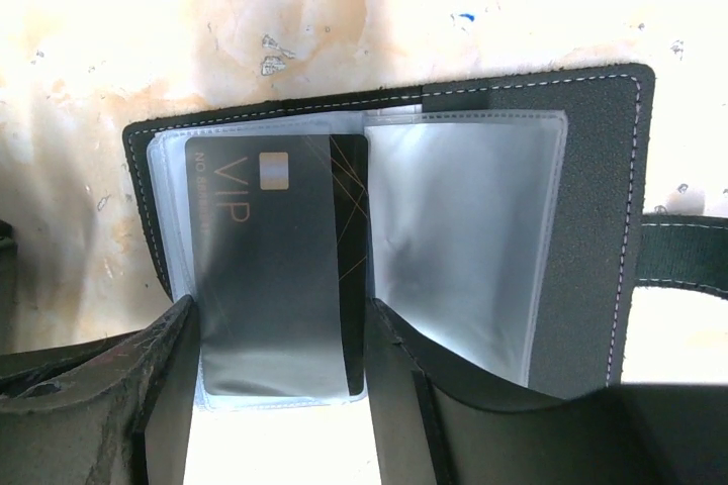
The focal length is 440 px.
Follow the gripper's pointing line: does it get within 5 cm of the black card holder at 604,95?
nope
What's the camera's distance to the black card holder at 604,95?
11.9 cm
